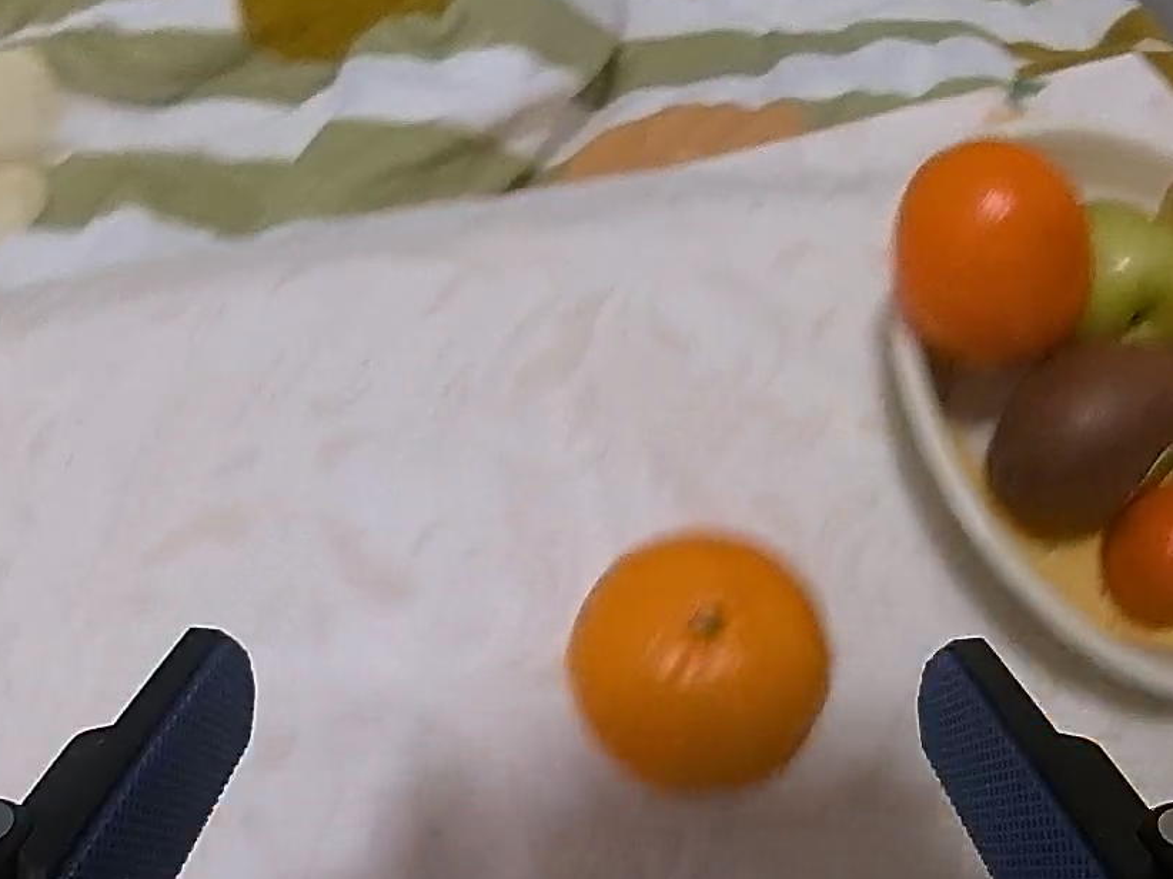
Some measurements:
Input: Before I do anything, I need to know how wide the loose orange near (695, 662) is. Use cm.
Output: 5.5 centimeters
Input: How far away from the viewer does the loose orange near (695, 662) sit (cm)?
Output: 16.8 centimeters
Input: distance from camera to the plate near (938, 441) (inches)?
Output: 8.1 inches
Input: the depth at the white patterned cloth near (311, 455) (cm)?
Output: 23.7 centimeters
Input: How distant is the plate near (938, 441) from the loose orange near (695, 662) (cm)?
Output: 8.5 centimeters
